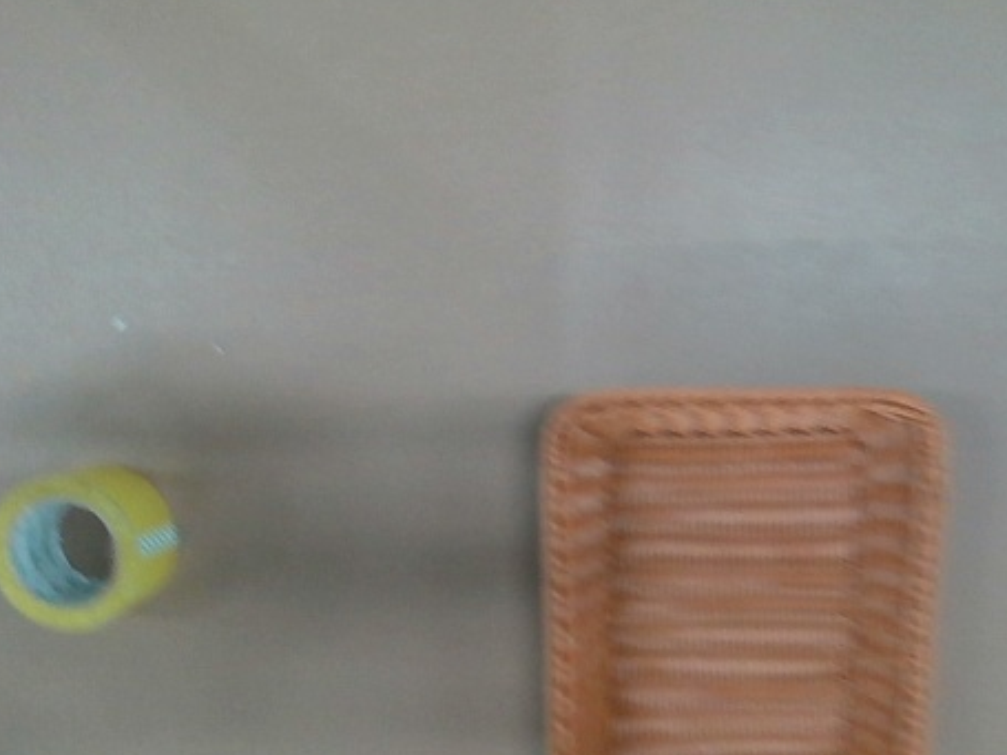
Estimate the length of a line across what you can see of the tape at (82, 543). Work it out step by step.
True span ≈ 10.5 cm
Edge pixels: (59, 474), (108, 621)
Apparent span = √((108 - 59)² + (621 - 474)²) = 155 px
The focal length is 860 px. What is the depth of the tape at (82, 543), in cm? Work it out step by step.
Depth = focal length · true span / apparent span = 860 · 10.5 / 155 = 58.3 cm
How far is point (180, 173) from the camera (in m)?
0.568
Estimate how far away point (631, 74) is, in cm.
54.1
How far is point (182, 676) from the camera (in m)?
0.631
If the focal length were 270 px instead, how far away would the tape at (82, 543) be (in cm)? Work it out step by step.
Depth = focal length · true span / apparent span = 270 · 10.5 / 155 = 18.3 cm
